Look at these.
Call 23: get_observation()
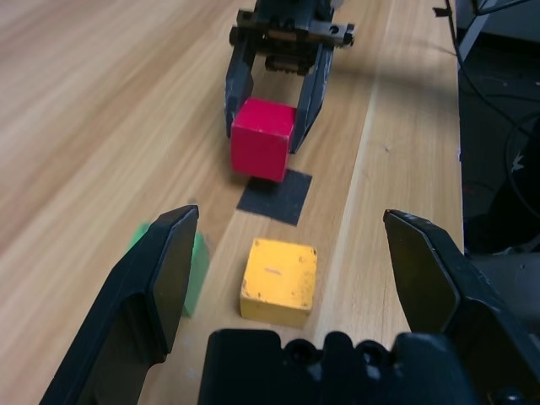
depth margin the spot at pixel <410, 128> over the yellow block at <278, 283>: 137mm
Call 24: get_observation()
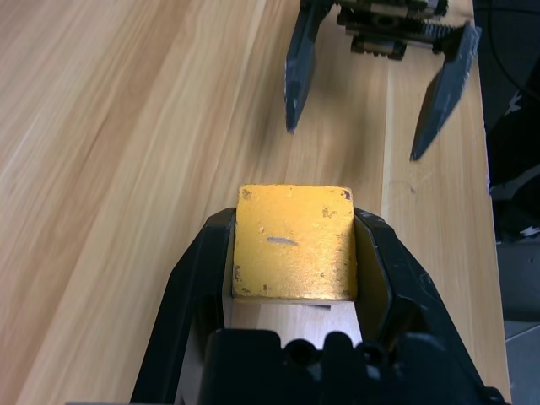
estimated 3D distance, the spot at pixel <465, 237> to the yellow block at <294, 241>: 212mm
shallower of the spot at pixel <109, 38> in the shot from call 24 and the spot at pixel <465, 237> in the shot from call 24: The spot at pixel <465, 237> in the shot from call 24
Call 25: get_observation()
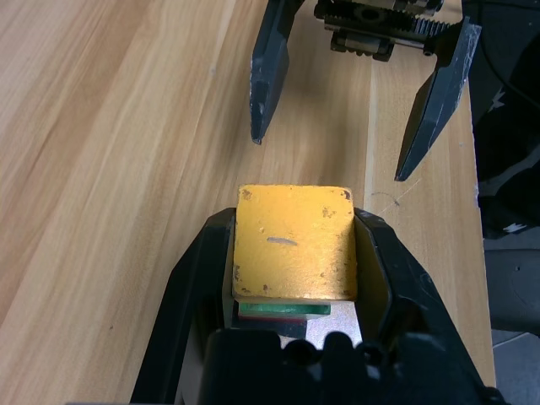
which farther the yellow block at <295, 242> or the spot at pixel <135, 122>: The spot at pixel <135, 122>
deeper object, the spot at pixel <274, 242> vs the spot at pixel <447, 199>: The spot at pixel <447, 199>
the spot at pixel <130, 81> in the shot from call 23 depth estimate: 351mm
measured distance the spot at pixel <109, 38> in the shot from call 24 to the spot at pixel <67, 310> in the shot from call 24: 265mm
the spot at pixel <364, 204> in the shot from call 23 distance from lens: 264mm
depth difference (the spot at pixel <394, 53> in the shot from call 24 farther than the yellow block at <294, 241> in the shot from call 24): 125mm
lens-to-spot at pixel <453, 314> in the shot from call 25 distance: 221mm
